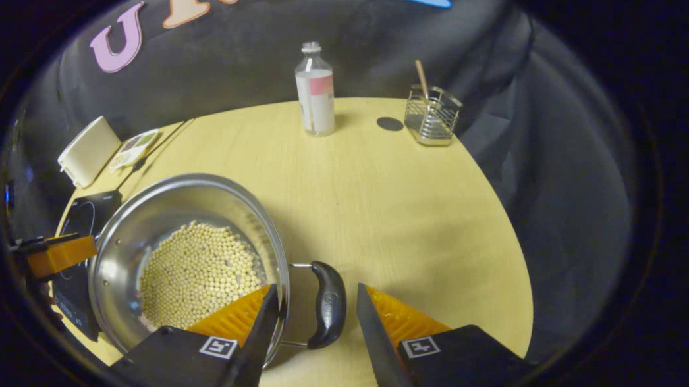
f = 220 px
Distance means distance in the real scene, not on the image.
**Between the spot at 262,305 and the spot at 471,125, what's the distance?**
71.1cm

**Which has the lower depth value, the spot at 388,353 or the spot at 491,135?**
the spot at 388,353

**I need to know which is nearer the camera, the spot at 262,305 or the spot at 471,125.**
the spot at 262,305

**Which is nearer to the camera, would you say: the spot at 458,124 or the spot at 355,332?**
the spot at 355,332

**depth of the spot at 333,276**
14.7cm

